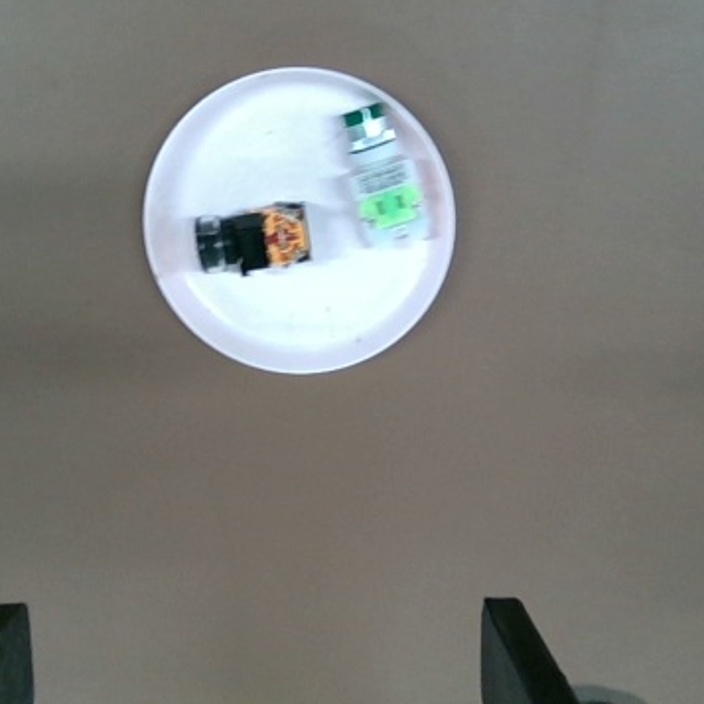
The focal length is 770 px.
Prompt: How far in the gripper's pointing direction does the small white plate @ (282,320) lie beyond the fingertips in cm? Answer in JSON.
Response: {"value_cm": 33.1}

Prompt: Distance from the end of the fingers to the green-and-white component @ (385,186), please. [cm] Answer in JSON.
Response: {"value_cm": 31.2}

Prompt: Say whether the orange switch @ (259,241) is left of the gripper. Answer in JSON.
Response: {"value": true}

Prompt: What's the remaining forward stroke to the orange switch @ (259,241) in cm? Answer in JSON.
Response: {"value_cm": 29.3}

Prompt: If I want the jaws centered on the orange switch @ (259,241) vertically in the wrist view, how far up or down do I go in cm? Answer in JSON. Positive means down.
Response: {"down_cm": -8.8}

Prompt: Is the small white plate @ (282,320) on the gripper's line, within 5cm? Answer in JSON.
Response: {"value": true}

